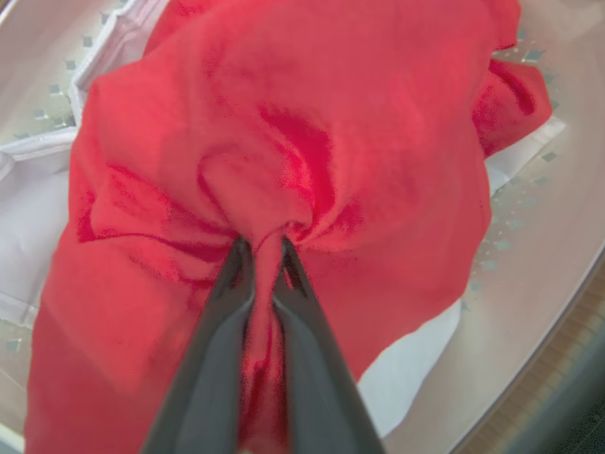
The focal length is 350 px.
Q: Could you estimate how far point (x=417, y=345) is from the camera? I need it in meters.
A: 0.180 meters.
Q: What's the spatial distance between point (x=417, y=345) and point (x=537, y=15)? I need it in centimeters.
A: 16.3 centimeters.
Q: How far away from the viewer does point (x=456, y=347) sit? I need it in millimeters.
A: 181 millimeters.
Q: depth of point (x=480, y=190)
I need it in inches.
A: 6.2 inches.
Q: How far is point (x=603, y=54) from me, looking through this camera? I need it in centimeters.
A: 16.2 centimeters.
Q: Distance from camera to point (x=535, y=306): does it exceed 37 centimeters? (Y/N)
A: N.
